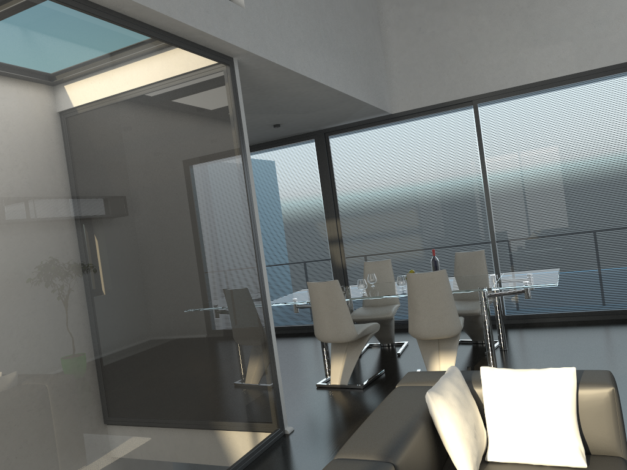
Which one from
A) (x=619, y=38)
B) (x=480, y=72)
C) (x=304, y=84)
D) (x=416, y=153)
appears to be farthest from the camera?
(x=416, y=153)

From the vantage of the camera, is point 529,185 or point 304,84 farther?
point 529,185

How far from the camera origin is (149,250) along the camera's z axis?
113 inches

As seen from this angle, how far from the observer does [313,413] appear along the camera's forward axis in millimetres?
4223

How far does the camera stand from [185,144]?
10.6 feet

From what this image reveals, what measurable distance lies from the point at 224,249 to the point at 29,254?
1.38m

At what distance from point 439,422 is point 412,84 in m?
5.27

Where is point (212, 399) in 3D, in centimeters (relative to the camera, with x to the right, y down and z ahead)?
(-59, 97, 320)

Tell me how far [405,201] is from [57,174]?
16.3 feet

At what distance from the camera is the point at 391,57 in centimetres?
673

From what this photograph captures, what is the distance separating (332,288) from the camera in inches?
184

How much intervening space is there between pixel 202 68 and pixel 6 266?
1872 mm

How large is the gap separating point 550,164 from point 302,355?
351cm

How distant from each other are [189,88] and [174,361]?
1.64m

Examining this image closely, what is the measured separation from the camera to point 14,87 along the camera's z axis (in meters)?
2.27

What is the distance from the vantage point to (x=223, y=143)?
362 centimetres

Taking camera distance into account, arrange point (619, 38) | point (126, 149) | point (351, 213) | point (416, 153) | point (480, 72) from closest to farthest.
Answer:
1. point (126, 149)
2. point (619, 38)
3. point (480, 72)
4. point (416, 153)
5. point (351, 213)

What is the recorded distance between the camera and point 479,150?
636 cm

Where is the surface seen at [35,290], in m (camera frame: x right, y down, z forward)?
(-1.15, 0.23, 2.24)

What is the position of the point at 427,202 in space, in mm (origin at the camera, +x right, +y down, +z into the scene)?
(1400, -404, 6695)

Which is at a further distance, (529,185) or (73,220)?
(529,185)

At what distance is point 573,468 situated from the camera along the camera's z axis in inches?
81.6
